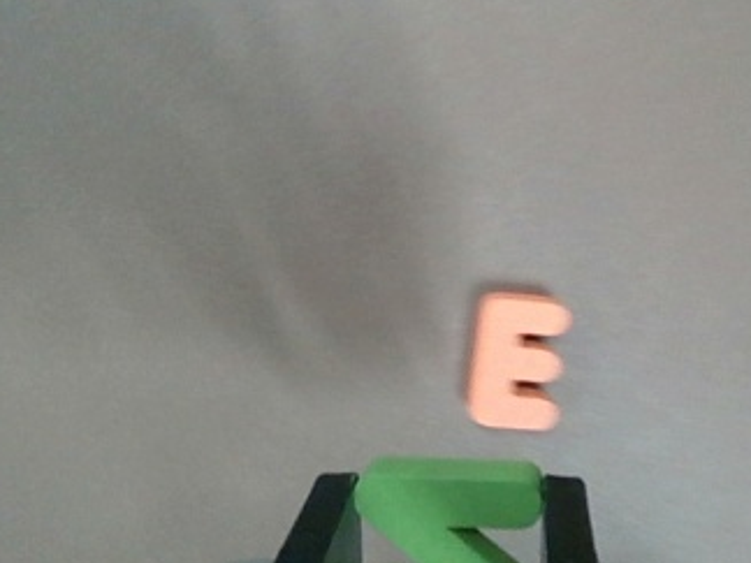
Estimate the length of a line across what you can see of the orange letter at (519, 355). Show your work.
True size ≈ 3.2 cm
Endpoints: (511, 427), (526, 296)
Size in the image = √((526 − 511)² + (427 − 296)²) = 132 px
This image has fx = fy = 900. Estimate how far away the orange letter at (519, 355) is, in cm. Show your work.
Distance from the camera = focal length × true size / size in the image = 900 × 3.2 / 132 = 21.8 cm
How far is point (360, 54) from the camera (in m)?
0.206
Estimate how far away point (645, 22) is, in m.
0.216
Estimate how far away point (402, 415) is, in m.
0.218
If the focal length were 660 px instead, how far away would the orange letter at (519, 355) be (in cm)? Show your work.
Distance from the camera = focal length × true size / size in the image = 660 × 3.2 / 132 = 16.0 cm
